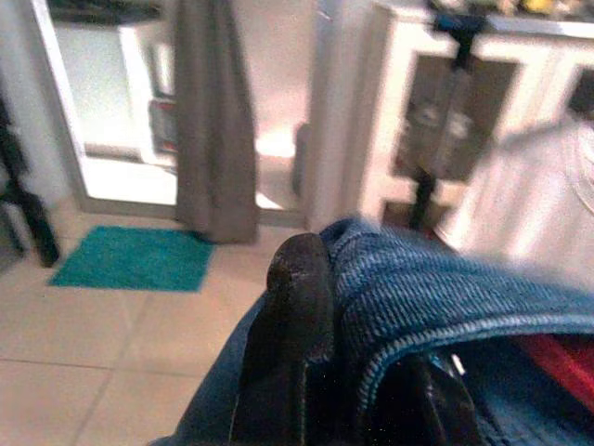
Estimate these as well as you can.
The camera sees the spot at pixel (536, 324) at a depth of 0.062 meters.
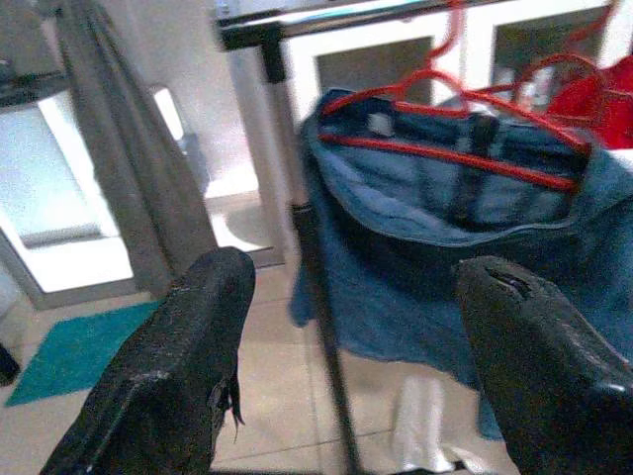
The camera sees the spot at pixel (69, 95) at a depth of 0.960 meters.
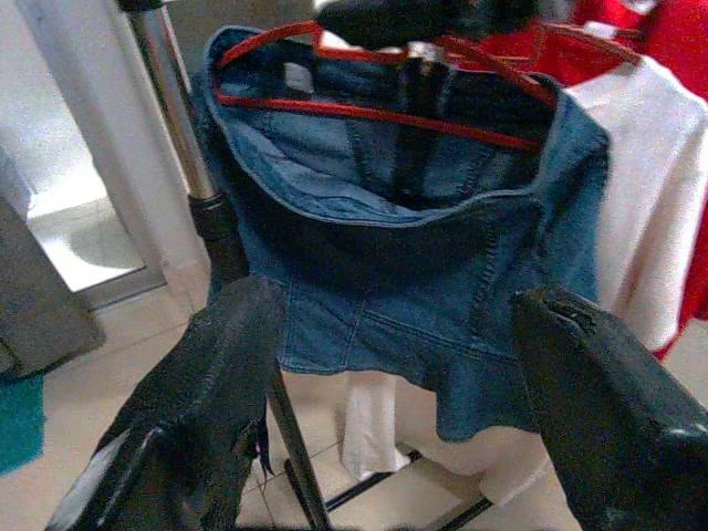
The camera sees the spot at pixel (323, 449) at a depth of 0.924 meters.
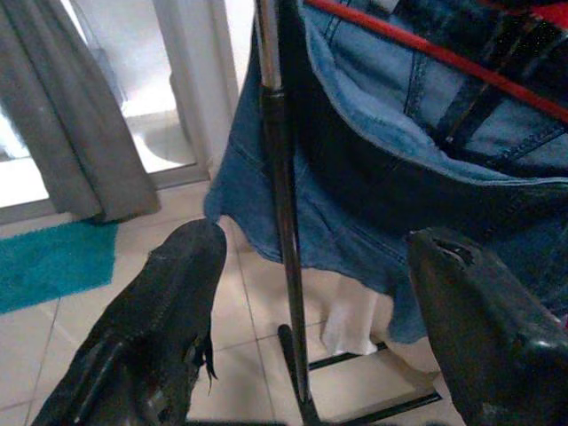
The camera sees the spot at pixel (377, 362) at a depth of 0.870 meters.
